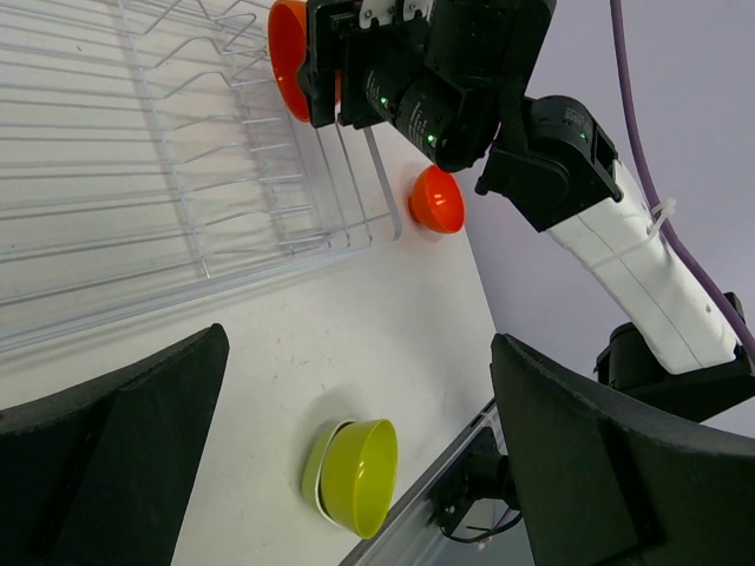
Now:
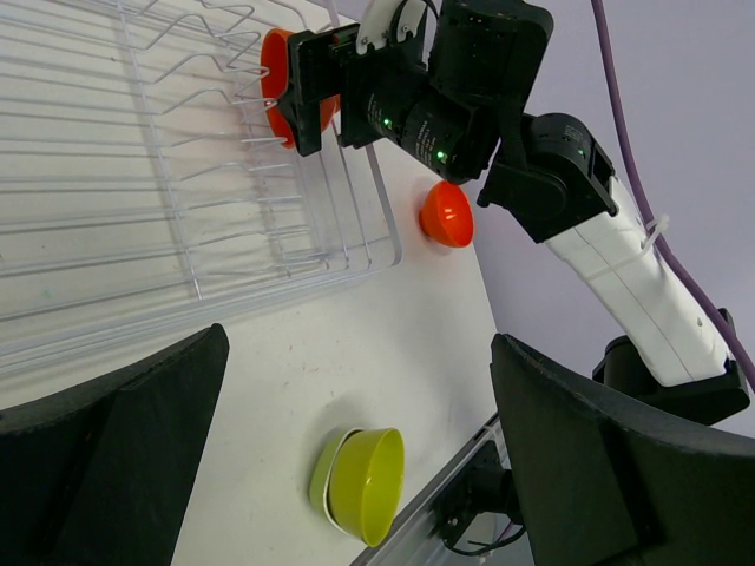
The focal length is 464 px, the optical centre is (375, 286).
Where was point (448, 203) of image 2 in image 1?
[438, 188]
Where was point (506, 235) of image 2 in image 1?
[498, 218]
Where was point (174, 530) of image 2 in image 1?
on the gripper
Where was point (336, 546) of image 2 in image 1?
[330, 539]
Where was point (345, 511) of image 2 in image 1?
[337, 505]
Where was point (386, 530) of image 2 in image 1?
[380, 521]
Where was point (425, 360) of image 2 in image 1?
[418, 348]
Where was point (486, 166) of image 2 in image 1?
moved
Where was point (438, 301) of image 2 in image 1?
[430, 288]
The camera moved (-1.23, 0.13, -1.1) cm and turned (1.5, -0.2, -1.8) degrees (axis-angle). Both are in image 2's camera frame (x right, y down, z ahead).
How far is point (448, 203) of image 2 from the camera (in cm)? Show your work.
Same point in image 1: (438, 188)
Lens distortion: small
Without the rotation = (438, 188) rotated by (-1.5, 0.2, 1.8) degrees = (442, 203)
Disparity in x = 442 - 448 = -6 px, too small to triangulate
Estimated depth ~ 77.4 cm
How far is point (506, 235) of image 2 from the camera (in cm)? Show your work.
Same point in image 1: (498, 218)
Lens distortion: small
Without the rotation = (498, 218) rotated by (-1.5, 0.2, 1.8) degrees = (501, 234)
Disparity in x = 501 - 506 = -5 px, too small to triangulate
Estimated depth ~ 89.1 cm
